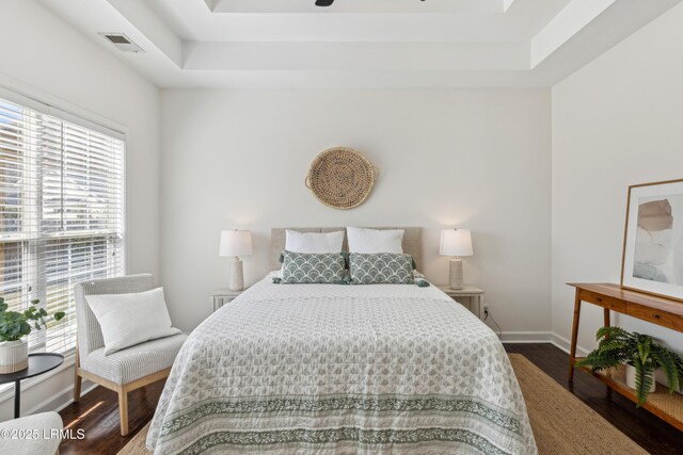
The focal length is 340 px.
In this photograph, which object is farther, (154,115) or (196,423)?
(154,115)

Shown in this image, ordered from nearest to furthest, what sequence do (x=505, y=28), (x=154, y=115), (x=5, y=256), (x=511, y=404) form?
(x=511, y=404), (x=5, y=256), (x=505, y=28), (x=154, y=115)

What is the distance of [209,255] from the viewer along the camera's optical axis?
375 centimetres

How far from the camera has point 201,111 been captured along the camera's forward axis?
3.71 m

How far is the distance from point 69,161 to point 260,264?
1.88m

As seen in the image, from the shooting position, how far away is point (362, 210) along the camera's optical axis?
3727 mm

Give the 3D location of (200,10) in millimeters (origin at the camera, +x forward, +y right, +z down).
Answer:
(2799, -1152, -1774)

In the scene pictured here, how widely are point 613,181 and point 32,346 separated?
456 cm

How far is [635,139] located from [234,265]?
3.66 m

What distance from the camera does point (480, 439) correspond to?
166cm

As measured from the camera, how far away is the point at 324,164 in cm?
370

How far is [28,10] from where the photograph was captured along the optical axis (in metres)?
2.19

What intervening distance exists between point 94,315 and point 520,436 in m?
2.64

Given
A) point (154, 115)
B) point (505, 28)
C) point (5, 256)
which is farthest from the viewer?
point (154, 115)

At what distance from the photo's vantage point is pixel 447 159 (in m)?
3.74

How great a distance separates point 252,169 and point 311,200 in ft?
2.36

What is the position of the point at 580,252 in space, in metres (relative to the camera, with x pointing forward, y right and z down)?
(3.33, 2.31, 0.24)

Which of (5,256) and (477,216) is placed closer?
(5,256)

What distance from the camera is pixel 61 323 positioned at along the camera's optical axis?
8.27ft

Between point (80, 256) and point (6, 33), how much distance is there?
5.08 ft

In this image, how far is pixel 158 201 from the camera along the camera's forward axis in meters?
3.71

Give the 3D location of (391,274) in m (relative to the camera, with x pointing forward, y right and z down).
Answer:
(3.05, 0.44, 0.42)

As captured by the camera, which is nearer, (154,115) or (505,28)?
(505,28)
